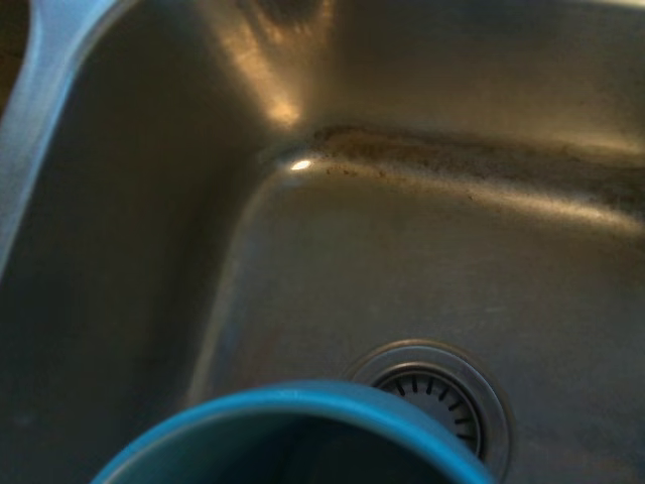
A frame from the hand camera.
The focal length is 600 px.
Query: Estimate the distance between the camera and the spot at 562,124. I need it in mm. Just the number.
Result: 331
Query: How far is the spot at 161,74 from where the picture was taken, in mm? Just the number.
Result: 305
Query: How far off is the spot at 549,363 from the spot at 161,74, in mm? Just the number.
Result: 252
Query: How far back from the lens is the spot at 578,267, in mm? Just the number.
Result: 334
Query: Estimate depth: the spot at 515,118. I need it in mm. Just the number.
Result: 337
